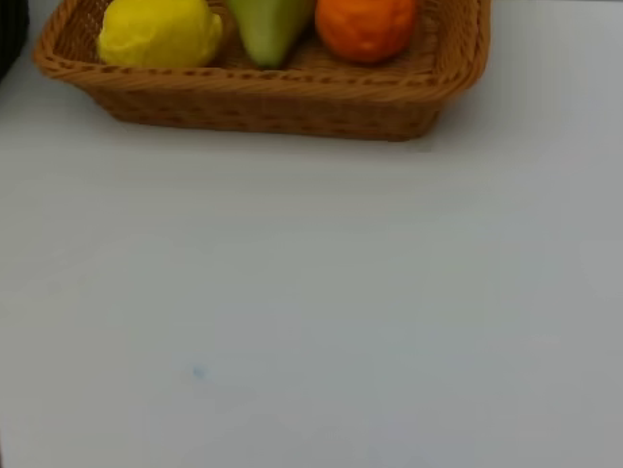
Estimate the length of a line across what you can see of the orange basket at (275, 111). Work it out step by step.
Actual size ≈ 29.9 cm
Edge pixels: (45, 26), (490, 35)
Apparent size = sqrt((490 - 45)^2 + (35 - 26)^2) = 445 px
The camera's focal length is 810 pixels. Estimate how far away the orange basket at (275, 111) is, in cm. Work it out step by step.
Distance from the camera = focal length * actual size / apparent size = 810 * 29.9 / 445 = 54.4 cm
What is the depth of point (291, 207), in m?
0.528
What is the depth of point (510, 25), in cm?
64.5
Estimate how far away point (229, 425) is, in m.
0.422
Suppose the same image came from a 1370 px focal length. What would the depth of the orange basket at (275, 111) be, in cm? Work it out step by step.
Distance from the camera = focal length * actual size / apparent size = 1370 * 29.9 / 445 = 92.1 cm
